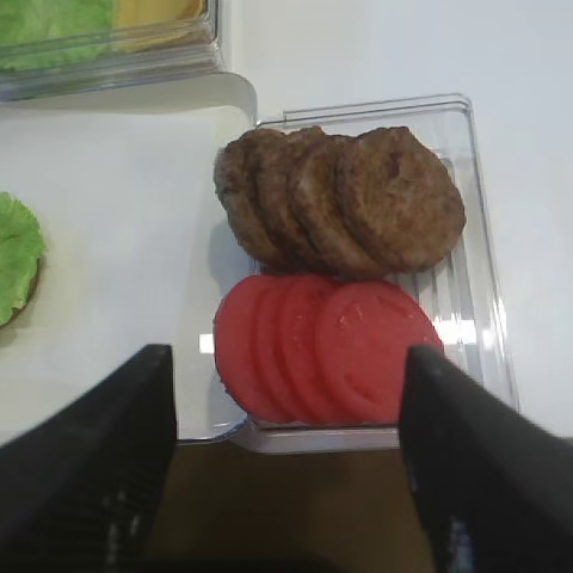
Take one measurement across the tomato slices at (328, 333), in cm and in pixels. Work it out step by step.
Physical size ≈ 8.0 cm
Edge pixels: (326, 426), (330, 280)
Size in the image = √((330 − 326)² + (426 − 280)²) = 146 px
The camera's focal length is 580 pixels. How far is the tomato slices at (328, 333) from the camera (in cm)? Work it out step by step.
Depth = focal length × physical size ÷ size in the image = 580 × 8.0 ÷ 146 = 31.8 cm
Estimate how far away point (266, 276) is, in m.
0.321
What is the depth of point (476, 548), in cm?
8.1
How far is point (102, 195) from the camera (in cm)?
41.6
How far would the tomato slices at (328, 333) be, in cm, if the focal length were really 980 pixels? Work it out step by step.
Depth = focal length × physical size ÷ size in the image = 980 × 8.0 ÷ 146 = 53.7 cm
